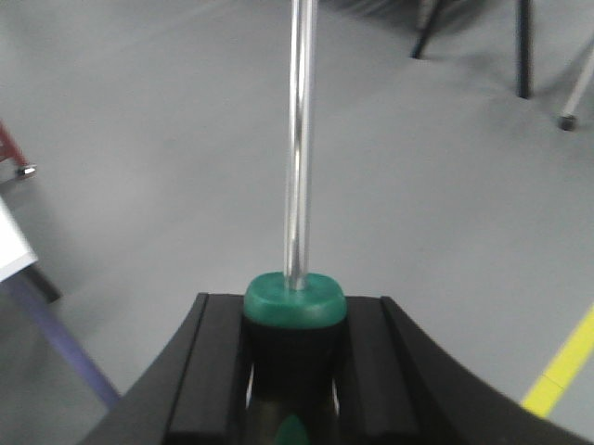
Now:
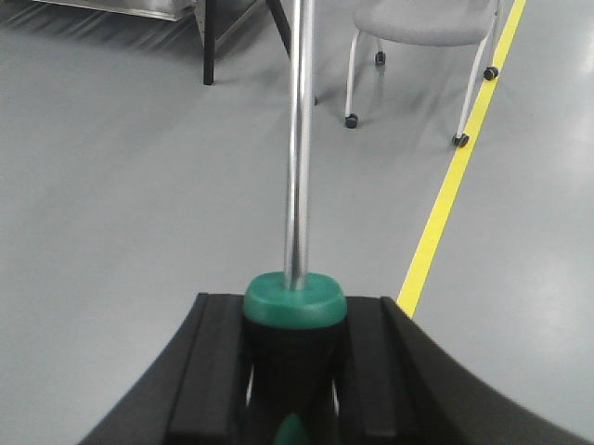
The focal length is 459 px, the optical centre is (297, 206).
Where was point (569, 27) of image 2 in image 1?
out of view
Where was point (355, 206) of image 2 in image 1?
[553, 209]
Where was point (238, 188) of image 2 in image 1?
[430, 162]
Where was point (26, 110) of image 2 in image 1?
[249, 50]
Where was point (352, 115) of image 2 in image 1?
[572, 116]
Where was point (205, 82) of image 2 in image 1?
[412, 56]
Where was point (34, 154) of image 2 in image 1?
[252, 90]
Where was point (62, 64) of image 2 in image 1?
[284, 15]
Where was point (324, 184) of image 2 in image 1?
[522, 180]
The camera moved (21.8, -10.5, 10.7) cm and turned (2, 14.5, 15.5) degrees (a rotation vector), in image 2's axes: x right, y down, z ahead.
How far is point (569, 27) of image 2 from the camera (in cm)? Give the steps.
Match in image 1: out of view, so can't triangulate
Depth by eye ≈ 222.5 cm
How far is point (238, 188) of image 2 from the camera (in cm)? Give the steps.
Match in image 1: (430, 162)
Lens distortion: small
Corrected for the turn = (430, 162) rotated by (-2, -14.5, -15.5) degrees = (298, 162)
Parallax in x = 298 - 238 = 60 px
Pixels from centre = 298 - 297 = 1 px
Depth = (focal length × move right - pixels from centre × move ahead) / parallax = (459 × 21.8 - 1 × 10.7) / 60 = (10006.2 - 10.7) / 60 = 9995.5 / 60 = 166.6 cm
